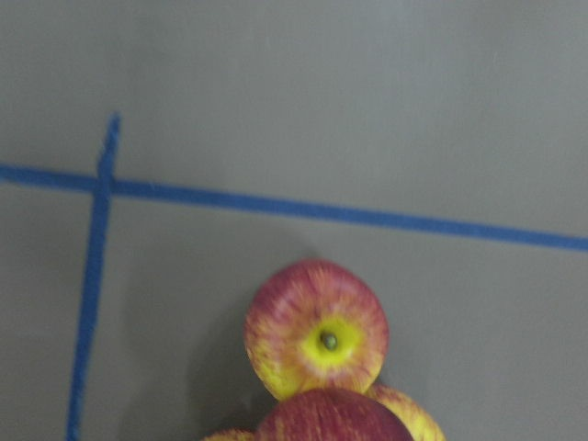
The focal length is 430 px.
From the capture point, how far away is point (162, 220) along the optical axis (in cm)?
23.8

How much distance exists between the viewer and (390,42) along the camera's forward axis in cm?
27.0

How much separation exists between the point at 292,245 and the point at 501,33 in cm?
20.2

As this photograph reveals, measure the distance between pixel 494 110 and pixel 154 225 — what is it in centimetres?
22.7

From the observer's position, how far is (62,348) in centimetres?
22.6

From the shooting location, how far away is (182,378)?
0.236m

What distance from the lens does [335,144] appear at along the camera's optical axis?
259 mm

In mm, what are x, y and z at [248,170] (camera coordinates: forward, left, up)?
(248, 26, 30)

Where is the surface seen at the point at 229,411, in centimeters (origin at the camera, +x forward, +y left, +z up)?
(23.9, 3.6, -10.6)

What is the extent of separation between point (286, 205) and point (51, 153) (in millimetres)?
131

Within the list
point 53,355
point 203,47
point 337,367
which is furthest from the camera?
point 203,47

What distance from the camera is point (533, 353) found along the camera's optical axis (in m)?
0.279

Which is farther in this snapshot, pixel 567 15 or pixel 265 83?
pixel 567 15

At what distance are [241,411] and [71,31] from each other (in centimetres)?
23.2

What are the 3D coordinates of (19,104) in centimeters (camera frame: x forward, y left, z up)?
(22.9, 14.8, 6.4)

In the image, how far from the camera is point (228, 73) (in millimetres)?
248

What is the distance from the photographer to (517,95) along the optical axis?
0.285 meters

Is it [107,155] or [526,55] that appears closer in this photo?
[107,155]

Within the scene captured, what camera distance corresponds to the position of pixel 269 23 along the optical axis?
25.5 cm

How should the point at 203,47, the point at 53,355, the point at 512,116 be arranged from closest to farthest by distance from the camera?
the point at 53,355, the point at 203,47, the point at 512,116

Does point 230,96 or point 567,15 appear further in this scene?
point 567,15

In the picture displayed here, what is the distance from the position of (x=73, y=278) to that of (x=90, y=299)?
0.046 ft

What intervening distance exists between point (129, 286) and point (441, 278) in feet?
0.611
